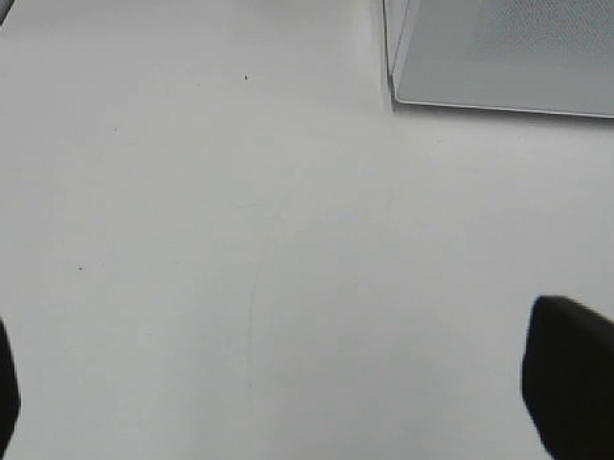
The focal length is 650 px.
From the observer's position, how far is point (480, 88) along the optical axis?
1.667ft

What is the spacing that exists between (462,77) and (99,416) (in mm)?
350

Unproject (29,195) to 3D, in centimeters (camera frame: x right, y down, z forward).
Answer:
(-20.0, -2.5, 45.9)

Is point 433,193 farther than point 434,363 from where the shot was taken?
Yes

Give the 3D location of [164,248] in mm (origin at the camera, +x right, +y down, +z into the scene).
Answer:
(-98, 13, 439)

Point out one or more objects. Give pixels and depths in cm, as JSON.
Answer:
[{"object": "counter", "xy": [183, 275], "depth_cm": 42.7}]

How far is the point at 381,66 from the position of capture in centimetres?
57.8

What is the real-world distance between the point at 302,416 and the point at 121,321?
127 mm

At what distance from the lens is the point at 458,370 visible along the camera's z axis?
0.400m

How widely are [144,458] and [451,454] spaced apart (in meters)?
0.170

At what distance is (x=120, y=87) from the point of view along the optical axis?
53.8cm

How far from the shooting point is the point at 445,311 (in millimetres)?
425

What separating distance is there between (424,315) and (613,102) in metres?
0.241

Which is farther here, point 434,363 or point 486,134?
point 486,134

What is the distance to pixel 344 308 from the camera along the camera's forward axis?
0.421 m

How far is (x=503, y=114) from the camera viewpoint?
54.7 cm

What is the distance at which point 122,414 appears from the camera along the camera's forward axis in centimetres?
36.5

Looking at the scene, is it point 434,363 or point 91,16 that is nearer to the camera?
point 434,363
